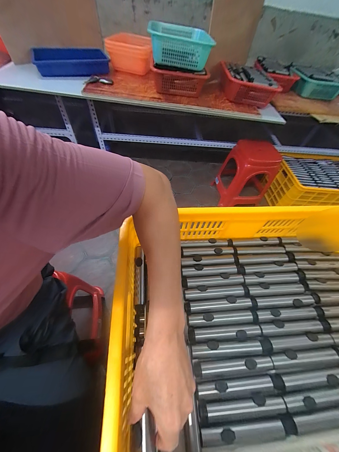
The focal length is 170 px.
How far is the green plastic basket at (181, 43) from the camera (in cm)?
83.8
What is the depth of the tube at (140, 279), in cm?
41.0
